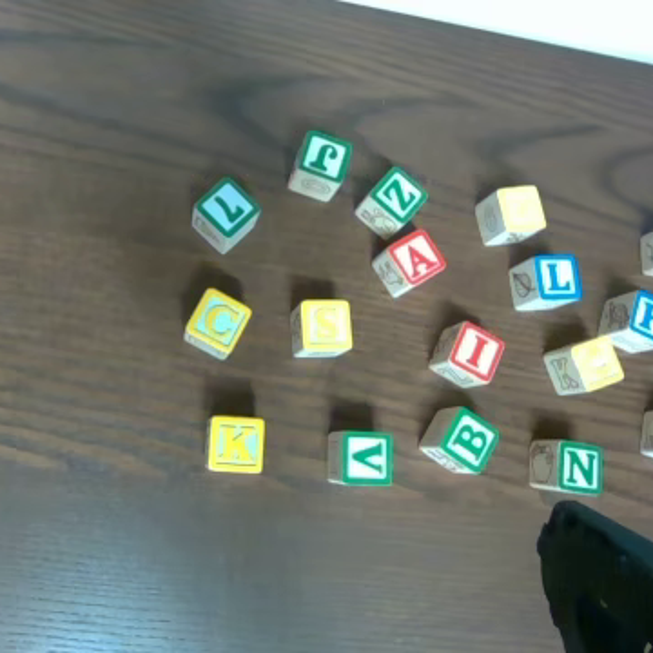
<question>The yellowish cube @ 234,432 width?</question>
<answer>roughly 3.1 cm</answer>
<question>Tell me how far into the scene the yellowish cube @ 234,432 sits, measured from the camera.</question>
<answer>roughly 33.0 cm</answer>
